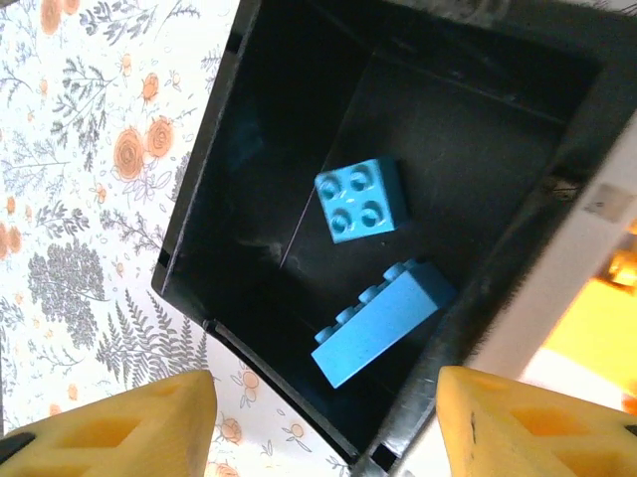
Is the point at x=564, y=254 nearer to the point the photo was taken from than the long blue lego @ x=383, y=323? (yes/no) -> Yes.
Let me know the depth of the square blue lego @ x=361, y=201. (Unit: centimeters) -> 17.0 cm.
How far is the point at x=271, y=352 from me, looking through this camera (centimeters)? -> 19.4 cm.
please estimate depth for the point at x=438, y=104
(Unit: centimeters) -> 17.1 cm.
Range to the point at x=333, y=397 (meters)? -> 0.180 m.
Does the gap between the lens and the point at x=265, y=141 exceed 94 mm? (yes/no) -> Yes.
